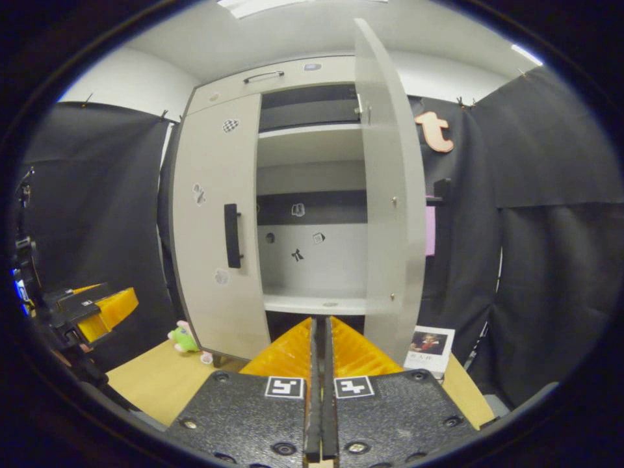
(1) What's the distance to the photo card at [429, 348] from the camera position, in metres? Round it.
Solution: Approximately 0.50 metres
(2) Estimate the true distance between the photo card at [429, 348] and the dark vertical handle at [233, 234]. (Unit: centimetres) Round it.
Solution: Approximately 68 centimetres
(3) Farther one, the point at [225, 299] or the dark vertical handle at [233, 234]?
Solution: The point at [225, 299]
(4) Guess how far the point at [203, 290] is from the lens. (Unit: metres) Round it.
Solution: Approximately 0.47 metres
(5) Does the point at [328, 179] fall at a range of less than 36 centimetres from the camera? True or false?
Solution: False
